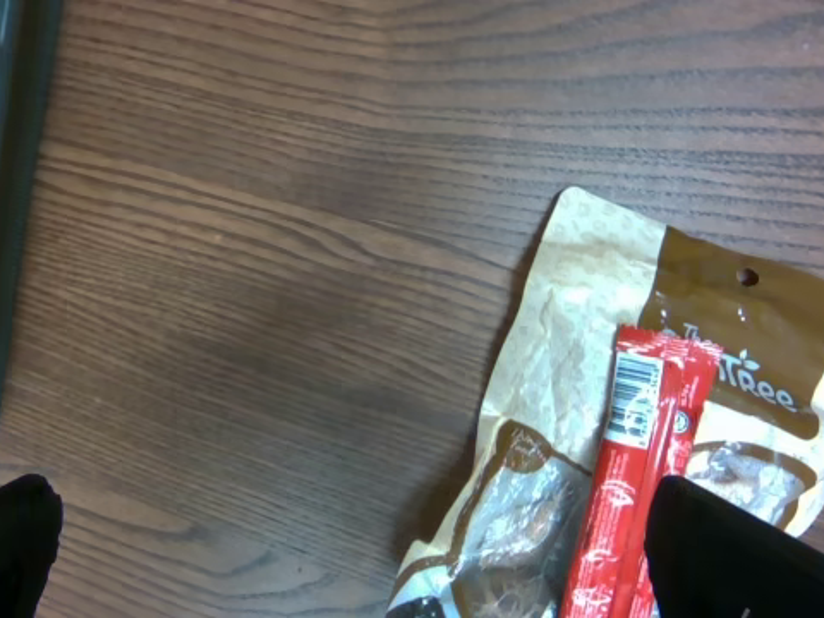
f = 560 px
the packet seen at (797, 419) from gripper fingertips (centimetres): 20.2
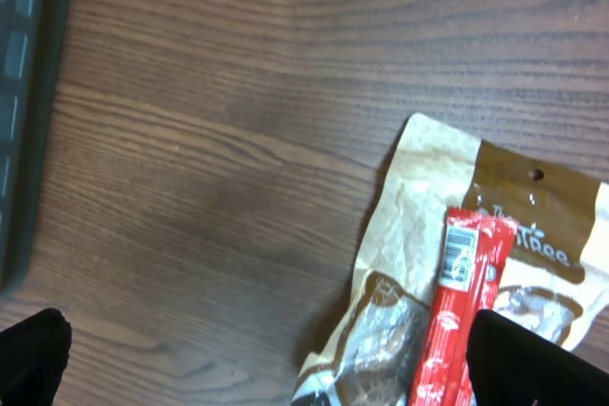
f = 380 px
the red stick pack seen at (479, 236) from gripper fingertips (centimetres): 15.7
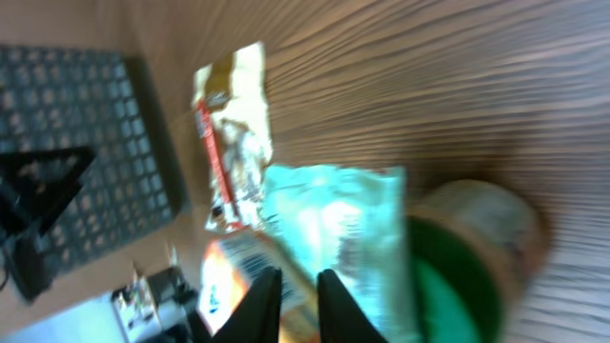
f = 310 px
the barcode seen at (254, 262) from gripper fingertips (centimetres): 5.0
